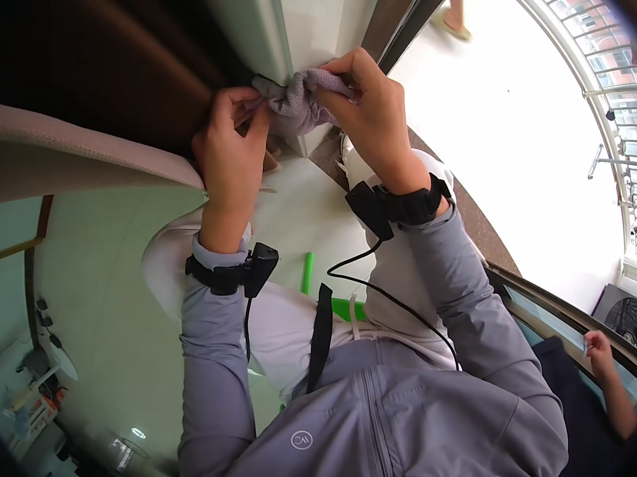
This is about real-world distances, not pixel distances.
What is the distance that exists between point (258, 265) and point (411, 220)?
0.18 meters

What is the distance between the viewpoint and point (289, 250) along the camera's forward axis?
746mm

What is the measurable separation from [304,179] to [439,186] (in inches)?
20.71

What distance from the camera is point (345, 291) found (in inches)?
30.58

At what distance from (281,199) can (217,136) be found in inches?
21.19

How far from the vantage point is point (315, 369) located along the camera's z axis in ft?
1.14

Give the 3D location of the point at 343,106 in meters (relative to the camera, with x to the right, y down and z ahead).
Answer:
(0.021, -0.109, 0.181)

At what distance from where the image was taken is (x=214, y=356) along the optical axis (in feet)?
0.81

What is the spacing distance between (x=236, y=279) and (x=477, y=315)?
27.4 centimetres

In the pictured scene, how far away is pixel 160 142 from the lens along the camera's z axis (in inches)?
6.73

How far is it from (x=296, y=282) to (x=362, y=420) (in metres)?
0.60

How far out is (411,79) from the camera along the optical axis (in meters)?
0.67

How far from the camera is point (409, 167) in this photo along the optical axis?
0.669 ft

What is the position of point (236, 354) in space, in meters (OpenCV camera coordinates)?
(-0.107, 0.152, 0.281)

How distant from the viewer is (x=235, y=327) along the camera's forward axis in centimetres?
27.8

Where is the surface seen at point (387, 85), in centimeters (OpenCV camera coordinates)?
(5.4, -11.9, 15.8)

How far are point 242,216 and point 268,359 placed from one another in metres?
0.24

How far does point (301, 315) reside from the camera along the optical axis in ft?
1.27
